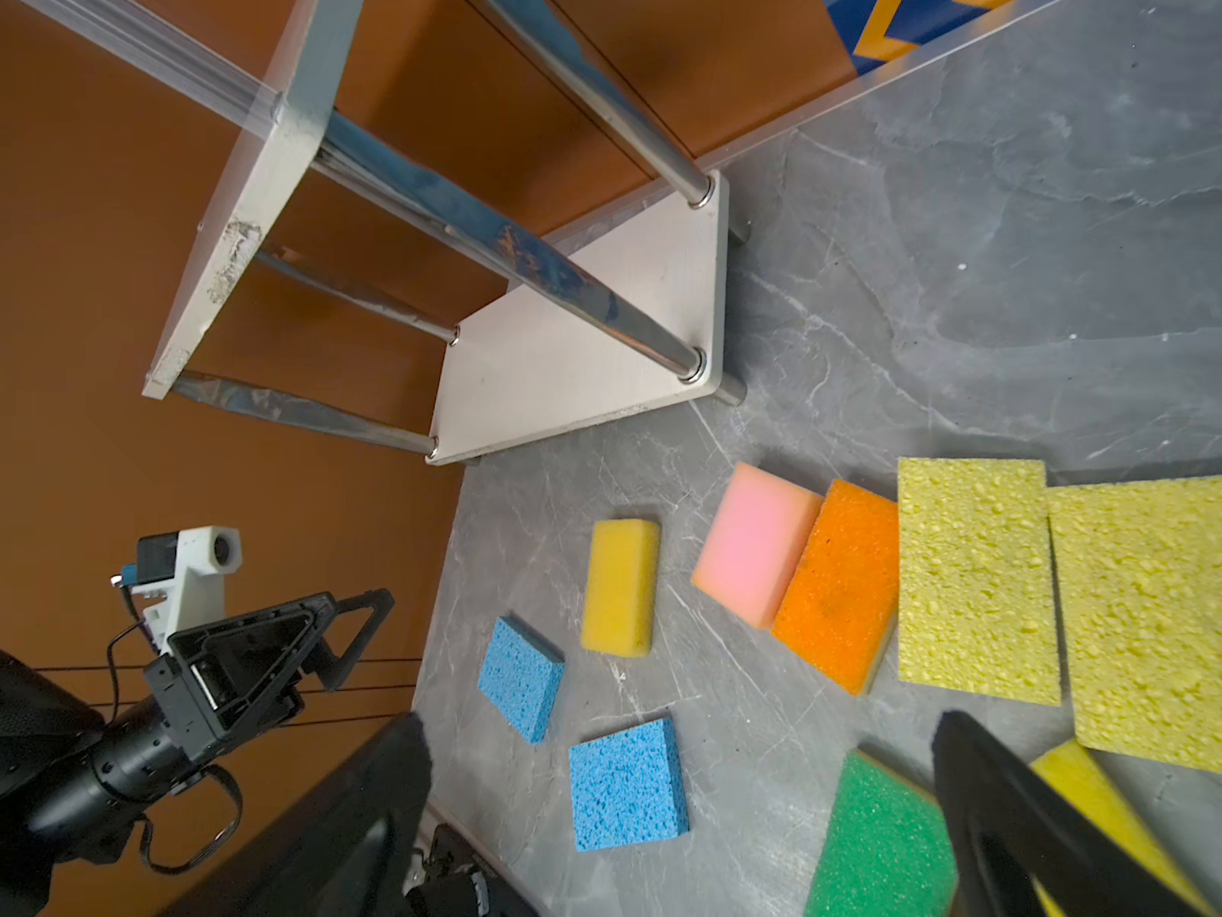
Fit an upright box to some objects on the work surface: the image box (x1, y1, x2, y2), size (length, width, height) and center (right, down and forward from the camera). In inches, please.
1. yellow sponge: [580, 520, 661, 657], [4.2, 2.7, 1.1], [0.5, 4.4, 19.1] in

